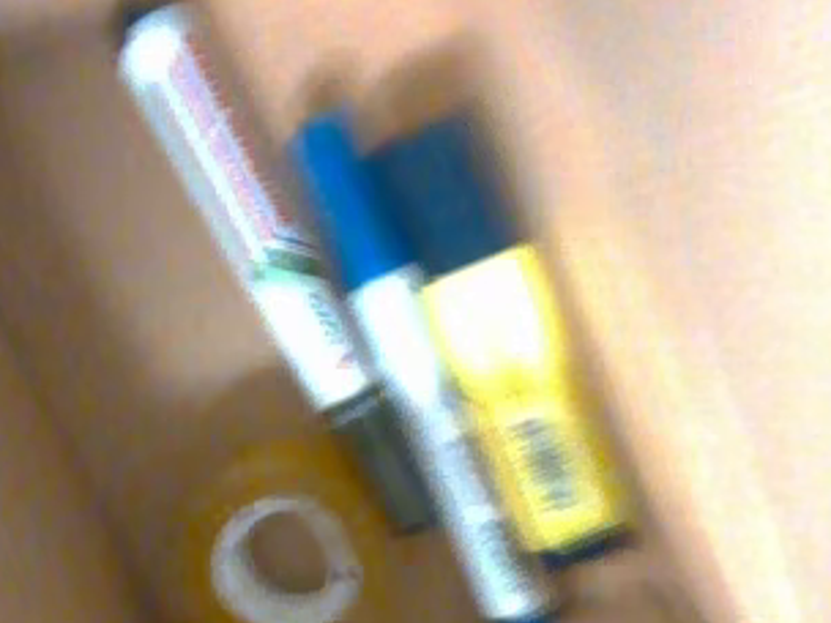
> Verify: width of the yellow highlighter at (x=490, y=293) > 1.9 inches?
No
> Give me the longest visible dimension of the yellow highlighter at (x=490, y=293). [inches] Just the number.
4.5
> Checking: how far is the yellow highlighter at (x=490, y=293) from my camera right now? [inches] Just the number.
8.3
